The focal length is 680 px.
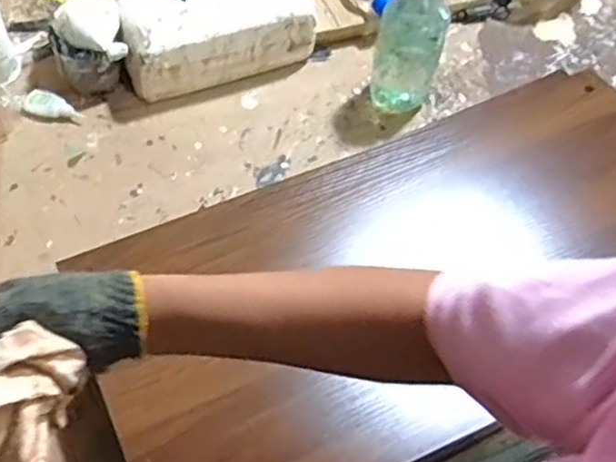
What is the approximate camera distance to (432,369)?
46.9 cm

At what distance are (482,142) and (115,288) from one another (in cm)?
56.6

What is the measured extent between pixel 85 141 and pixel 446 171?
0.458m

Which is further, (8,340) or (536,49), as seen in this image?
(536,49)

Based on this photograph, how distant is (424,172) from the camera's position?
2.694 feet

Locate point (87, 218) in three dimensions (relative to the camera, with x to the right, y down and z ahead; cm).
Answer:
(-27.2, -1.6, 80.6)

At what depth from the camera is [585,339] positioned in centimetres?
32.7

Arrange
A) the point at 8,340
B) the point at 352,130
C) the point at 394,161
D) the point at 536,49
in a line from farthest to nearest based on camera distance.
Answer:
the point at 536,49 → the point at 352,130 → the point at 394,161 → the point at 8,340

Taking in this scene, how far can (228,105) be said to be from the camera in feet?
3.104

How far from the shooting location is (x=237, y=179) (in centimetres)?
87.1

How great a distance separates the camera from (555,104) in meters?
0.910

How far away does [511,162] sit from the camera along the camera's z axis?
87.2 cm

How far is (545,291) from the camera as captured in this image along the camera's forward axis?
0.372m

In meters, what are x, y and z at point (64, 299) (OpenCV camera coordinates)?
(-0.160, 0.045, 0.428)

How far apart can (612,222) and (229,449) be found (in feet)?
1.758

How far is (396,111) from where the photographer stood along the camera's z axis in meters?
0.978

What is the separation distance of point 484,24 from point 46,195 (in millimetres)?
709

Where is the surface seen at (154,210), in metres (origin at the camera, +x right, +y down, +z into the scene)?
(-0.191, -0.026, 0.824)

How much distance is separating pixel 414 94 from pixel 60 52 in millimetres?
492

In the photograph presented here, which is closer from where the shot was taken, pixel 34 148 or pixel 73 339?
pixel 73 339

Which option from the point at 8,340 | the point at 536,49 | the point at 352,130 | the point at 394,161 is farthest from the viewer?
the point at 536,49

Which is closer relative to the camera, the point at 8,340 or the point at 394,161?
the point at 8,340

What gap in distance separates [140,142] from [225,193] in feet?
0.484
